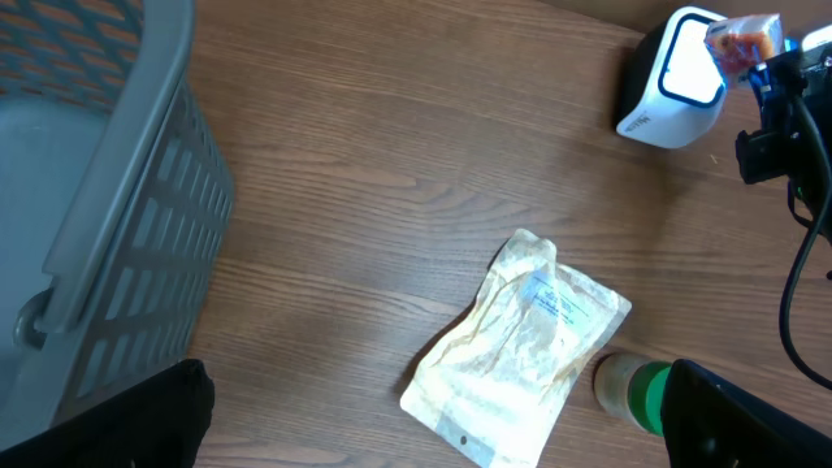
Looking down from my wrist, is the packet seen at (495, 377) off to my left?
nope
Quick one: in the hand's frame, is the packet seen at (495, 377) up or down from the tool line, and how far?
down: 23.5 cm
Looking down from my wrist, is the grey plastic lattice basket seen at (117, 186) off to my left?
yep
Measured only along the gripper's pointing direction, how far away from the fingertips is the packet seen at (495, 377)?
approx. 24.0 cm
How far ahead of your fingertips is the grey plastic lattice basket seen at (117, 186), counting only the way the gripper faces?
approx. 8.1 cm
